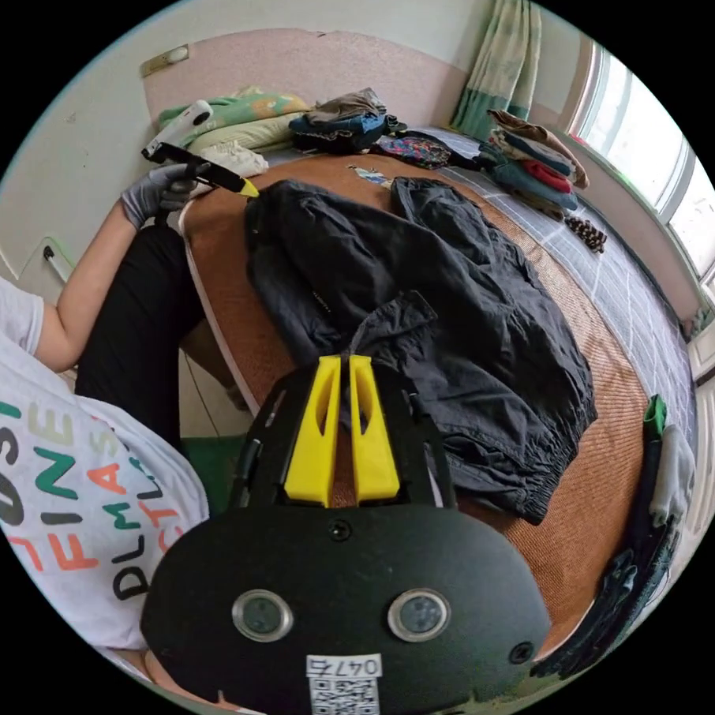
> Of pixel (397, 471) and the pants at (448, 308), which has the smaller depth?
That would be pixel (397, 471).
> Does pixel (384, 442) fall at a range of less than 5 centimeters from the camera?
no
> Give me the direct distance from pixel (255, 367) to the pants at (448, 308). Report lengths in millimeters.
I get 259 millimeters.
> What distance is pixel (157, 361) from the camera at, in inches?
Looks like 12.6 inches.
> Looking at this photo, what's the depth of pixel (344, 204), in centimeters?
It's 27.4 centimeters away.
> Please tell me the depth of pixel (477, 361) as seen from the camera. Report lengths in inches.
10.4 inches or so.
